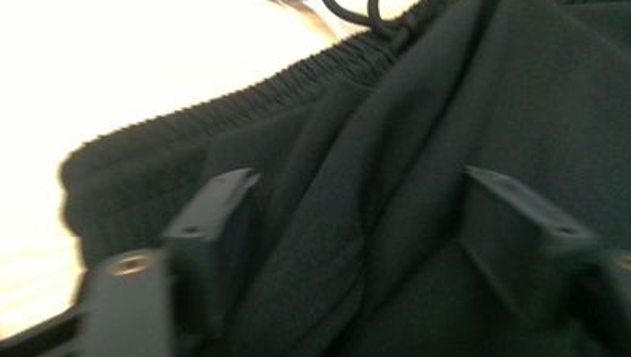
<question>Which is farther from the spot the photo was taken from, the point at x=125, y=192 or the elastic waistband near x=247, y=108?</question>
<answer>the elastic waistband near x=247, y=108</answer>
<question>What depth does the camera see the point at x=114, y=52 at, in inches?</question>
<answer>7.2in</answer>
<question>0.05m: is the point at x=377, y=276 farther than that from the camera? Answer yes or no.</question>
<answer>yes</answer>
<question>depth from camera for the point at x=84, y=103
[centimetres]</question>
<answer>16.8cm</answer>
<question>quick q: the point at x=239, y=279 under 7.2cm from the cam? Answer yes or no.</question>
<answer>no</answer>
